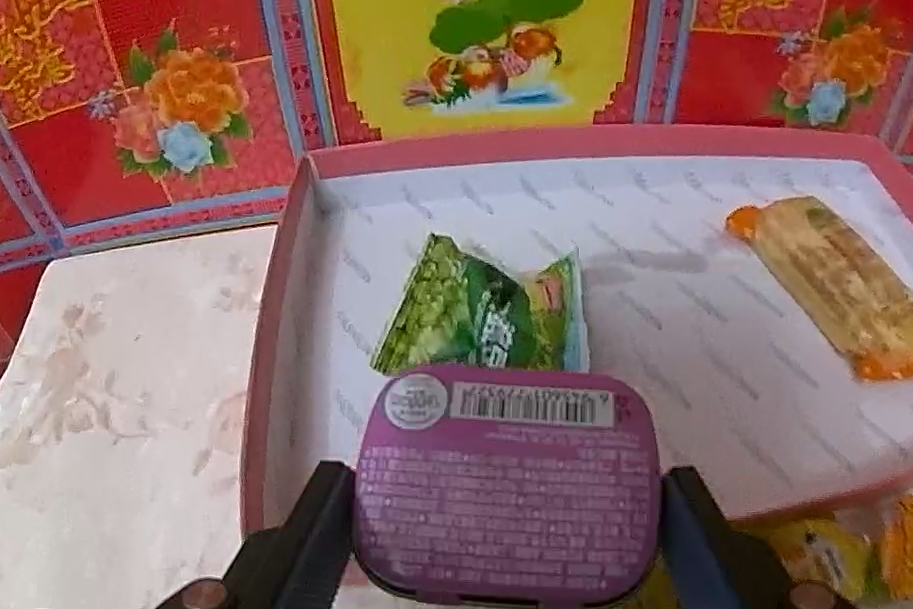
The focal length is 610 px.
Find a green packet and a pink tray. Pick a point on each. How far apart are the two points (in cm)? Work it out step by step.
Green packet: at (464, 313), depth: about 19.1 cm
Pink tray: at (753, 399), depth: about 20.3 cm
Offset in the image plane: about 10.6 cm
Depth offset = 20.3 - 19.1 = 1.2 cm
Distance = sqrt(offset in the image plane^2 + depth offset^2) = sqrt(10.6^2 + 1.2^2) = 10.7 cm
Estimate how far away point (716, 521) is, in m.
0.095
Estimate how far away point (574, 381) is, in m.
0.120
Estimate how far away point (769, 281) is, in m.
0.241
